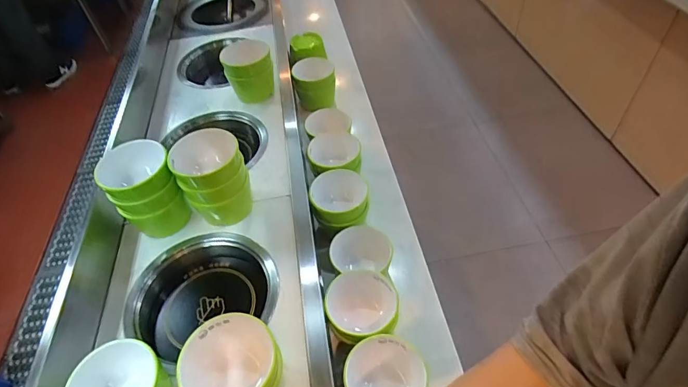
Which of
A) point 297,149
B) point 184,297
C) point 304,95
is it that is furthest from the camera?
point 304,95

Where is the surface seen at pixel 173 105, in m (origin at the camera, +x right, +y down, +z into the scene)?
(-0.419, -0.216, 1.014)

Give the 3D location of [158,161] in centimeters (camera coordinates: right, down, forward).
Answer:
(-30.9, -5.3, 68.7)

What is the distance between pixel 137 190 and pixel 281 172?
0.274 meters

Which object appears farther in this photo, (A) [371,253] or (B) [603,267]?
(A) [371,253]

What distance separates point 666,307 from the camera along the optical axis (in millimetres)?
277

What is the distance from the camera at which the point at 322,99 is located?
110.8 cm

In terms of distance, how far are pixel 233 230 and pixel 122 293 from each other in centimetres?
19.4

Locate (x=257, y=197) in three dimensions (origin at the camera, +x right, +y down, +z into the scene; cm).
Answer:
(-15.8, 0.8, 75.0)

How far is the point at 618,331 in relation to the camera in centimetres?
30.6

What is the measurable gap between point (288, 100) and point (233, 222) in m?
0.429

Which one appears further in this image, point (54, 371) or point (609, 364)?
point (54, 371)

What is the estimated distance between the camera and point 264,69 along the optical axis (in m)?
0.886

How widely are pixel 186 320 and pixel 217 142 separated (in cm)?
36.5

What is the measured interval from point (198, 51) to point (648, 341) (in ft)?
3.596

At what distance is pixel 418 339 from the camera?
2.231ft

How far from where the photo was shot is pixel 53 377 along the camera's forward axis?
545 mm

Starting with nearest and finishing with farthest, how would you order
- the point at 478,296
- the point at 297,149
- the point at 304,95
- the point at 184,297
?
1. the point at 184,297
2. the point at 297,149
3. the point at 304,95
4. the point at 478,296

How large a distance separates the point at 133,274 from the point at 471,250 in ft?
4.186

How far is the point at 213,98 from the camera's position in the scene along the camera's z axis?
1.020m

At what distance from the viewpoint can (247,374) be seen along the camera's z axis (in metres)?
0.506

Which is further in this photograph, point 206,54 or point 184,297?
point 206,54

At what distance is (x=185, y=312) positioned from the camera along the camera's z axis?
2.619 ft
